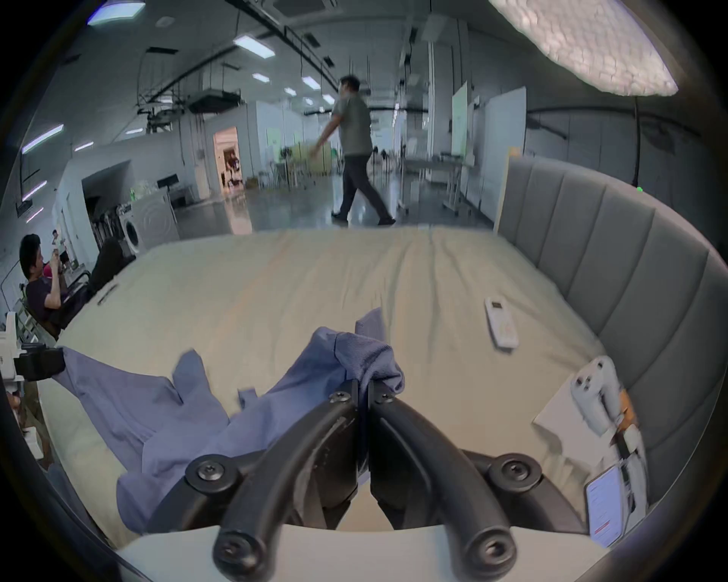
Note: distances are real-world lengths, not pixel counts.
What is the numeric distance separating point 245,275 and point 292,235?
0.308m

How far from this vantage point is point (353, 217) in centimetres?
271.5

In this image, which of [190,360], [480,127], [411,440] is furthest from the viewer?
[480,127]

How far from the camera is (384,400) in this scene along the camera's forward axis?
0.083 m

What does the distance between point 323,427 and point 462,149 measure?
12.951 ft

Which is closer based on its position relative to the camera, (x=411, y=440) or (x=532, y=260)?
(x=411, y=440)

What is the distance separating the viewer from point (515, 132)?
1.554 metres

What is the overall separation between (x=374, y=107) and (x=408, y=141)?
1.519 m

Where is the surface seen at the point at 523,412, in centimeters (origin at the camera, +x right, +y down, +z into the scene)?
(24.9, 18.9, 24.1)

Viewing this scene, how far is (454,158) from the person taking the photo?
2.650 m

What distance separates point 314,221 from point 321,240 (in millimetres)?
2117

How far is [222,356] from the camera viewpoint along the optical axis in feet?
1.123

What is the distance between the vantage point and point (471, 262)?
1.991 ft

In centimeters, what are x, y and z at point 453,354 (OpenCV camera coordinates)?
(15.7, 11.1, 34.9)

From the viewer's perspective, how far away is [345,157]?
6.127ft

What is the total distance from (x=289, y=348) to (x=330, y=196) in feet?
13.135

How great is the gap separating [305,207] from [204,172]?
17.338 feet

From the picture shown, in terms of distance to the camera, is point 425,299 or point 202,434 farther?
point 425,299

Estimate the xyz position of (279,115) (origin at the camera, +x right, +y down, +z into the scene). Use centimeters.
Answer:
(-264.3, -550.2, 491.0)

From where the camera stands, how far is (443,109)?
372.4 centimetres

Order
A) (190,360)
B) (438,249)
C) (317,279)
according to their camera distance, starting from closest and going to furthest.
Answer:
(190,360), (317,279), (438,249)

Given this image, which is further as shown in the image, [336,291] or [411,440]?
[336,291]

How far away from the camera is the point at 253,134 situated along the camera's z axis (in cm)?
478.9
